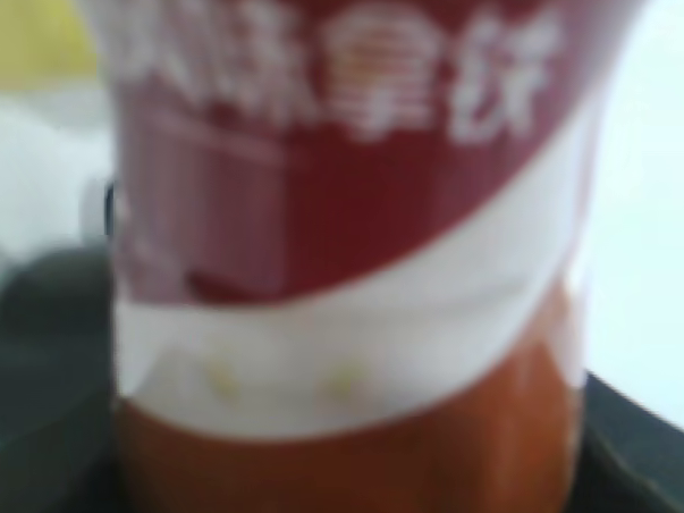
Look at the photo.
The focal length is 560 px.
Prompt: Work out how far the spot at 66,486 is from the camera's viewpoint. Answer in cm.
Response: 6.3 cm.

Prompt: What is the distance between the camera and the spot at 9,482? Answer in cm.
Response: 6.4 cm.

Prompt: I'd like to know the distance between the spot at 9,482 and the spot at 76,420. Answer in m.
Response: 0.015 m.

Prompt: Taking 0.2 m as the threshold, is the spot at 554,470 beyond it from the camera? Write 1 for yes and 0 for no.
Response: 0

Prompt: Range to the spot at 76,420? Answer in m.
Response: 0.079 m.

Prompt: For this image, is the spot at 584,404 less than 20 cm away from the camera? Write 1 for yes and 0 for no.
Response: 1

